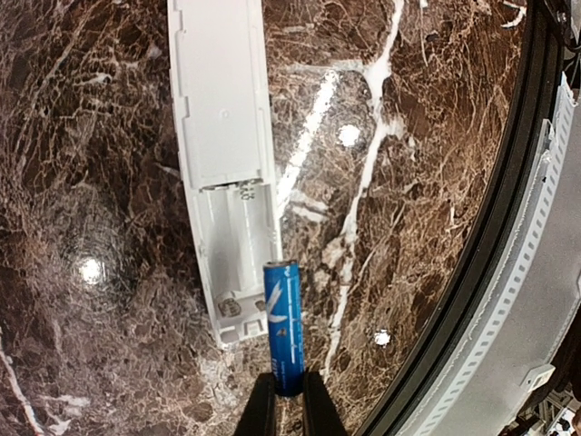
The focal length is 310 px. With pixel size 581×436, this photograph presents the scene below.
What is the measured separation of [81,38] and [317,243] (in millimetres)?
127

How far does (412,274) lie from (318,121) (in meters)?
0.103

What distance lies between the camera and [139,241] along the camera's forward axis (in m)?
0.109

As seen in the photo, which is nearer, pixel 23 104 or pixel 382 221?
pixel 23 104

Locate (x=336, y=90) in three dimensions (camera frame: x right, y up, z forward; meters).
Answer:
(0.022, 0.054, 0.121)

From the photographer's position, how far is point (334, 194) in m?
0.134

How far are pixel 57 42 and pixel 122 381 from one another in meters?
0.145

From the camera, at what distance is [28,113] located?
0.266ft

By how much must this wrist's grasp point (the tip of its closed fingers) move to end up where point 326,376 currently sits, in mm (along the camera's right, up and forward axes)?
(23, -37, 72)

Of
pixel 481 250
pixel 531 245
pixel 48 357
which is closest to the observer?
pixel 48 357

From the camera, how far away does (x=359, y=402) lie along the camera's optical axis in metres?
0.185

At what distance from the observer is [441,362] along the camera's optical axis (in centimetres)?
21.1

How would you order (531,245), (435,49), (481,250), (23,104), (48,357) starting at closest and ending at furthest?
(23,104) < (48,357) < (435,49) < (481,250) < (531,245)

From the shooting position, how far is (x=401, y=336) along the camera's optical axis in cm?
17.9

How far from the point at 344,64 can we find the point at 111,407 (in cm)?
19.6

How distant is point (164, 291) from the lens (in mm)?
117

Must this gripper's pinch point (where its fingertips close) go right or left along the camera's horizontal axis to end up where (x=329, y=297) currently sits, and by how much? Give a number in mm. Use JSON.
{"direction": "right", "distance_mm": 20}

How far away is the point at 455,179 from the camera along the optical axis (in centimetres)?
16.0

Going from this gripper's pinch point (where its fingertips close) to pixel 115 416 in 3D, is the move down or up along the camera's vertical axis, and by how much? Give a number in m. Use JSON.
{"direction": "down", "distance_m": 0.048}

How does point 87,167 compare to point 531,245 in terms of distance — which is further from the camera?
point 531,245

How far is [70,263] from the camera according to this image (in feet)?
0.329

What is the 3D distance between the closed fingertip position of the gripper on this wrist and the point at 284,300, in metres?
0.033

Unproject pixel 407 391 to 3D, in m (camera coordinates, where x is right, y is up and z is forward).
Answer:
(0.097, -0.134, 0.204)

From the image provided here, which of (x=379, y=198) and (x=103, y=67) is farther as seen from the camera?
(x=379, y=198)

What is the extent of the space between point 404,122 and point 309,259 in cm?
8.0

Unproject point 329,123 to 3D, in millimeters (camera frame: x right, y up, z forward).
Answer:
(19, 40, 124)

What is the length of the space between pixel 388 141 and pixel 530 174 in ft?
0.508
